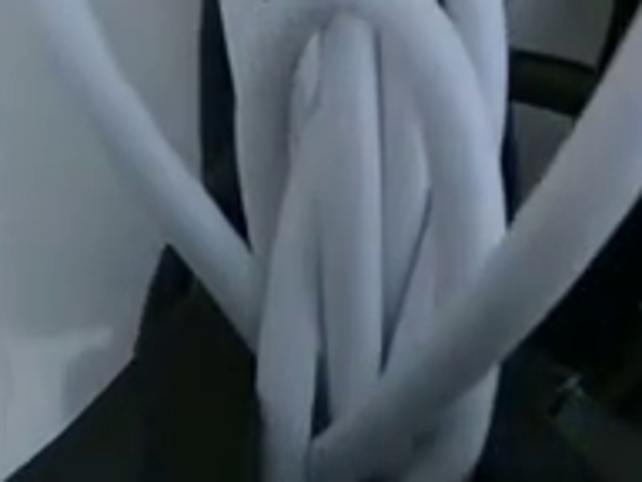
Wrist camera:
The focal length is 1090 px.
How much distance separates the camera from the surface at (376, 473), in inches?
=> around 3.3 in
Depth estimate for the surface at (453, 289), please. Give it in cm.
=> around 8.1 cm
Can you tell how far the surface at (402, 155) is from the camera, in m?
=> around 0.084 m
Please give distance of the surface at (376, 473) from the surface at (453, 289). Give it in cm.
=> around 1.5 cm
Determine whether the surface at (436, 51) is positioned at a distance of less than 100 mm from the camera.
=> yes
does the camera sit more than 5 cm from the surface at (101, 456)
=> yes
